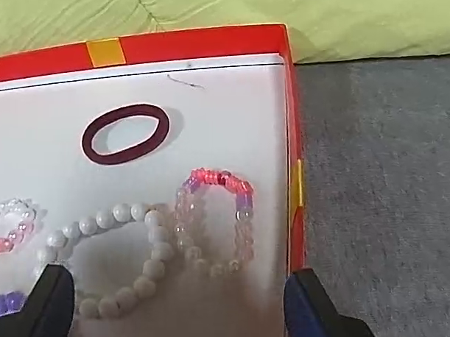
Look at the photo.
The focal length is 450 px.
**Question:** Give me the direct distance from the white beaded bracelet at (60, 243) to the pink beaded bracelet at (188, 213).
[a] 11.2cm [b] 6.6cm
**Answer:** b

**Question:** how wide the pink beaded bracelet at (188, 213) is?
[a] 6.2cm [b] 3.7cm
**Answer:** b

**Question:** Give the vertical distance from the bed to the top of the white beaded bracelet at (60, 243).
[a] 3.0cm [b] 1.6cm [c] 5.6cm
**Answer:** b

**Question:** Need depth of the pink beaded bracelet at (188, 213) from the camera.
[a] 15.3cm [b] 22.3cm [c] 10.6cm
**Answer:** b

